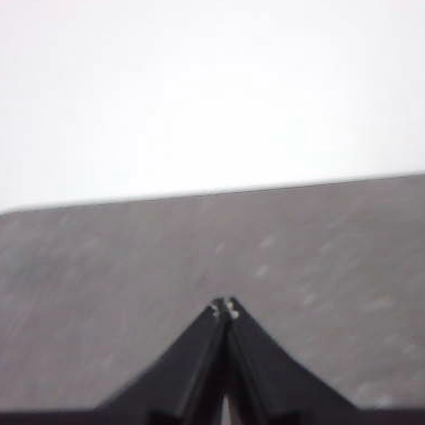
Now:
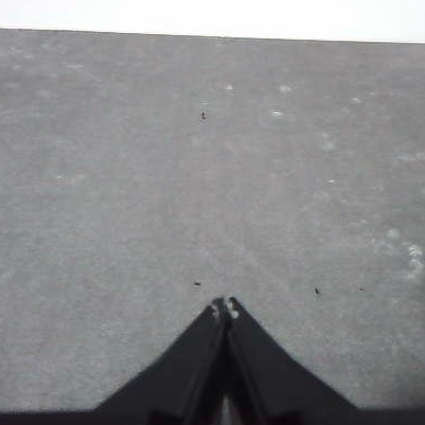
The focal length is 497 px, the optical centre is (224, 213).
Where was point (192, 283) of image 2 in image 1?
out of view
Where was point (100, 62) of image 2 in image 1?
[110, 234]
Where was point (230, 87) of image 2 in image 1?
[221, 245]
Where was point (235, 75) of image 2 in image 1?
[225, 232]
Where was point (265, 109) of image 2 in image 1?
[253, 265]
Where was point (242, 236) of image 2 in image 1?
hidden
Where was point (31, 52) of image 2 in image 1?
[51, 231]
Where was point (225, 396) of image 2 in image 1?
on the gripper
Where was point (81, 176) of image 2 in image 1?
[108, 360]
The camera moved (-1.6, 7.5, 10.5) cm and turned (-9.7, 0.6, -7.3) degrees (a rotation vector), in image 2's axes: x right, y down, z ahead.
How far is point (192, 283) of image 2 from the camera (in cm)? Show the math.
In image 1: out of view, so can't triangulate
Depth by eye ≈ 31.2 cm
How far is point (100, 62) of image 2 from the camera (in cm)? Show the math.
In image 1: (110, 234)
Lens distortion: small
With the camera's turn undone = (110, 234) rotated by (9.7, -0.6, 7.3) degrees = (107, 134)
Parallax in y = 134 − 62 = 72 px
Pixels from centre = 134 − 213 = -79 px
Depth = (focal length × move down − pixels from centre × move ahead) / parallax = (497 × 7.5 − (-79) × 10.5) / 72 = (3727.5 − (-829.5)) / 72 = 4557 / 72 = 63.3 cm
